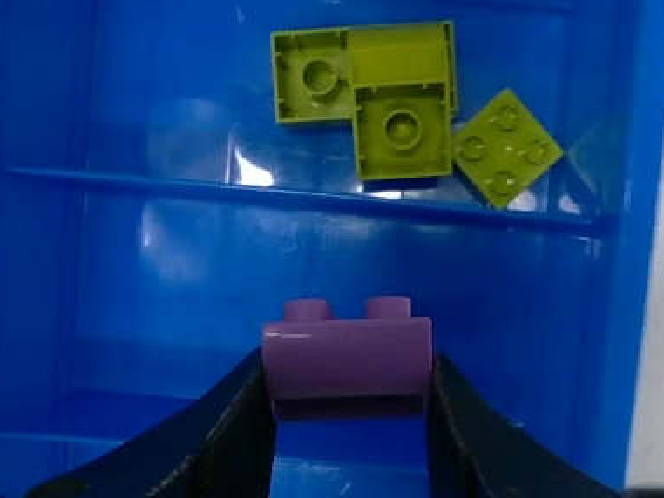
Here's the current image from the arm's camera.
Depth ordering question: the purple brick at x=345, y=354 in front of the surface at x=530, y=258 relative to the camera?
yes
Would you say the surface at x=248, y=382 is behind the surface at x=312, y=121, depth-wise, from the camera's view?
no
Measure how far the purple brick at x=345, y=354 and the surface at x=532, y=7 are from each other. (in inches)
7.3
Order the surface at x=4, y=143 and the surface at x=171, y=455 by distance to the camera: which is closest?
surface at x=171, y=455
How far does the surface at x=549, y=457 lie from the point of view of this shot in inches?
3.4
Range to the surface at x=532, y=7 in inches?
10.0
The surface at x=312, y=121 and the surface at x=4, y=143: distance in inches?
3.9
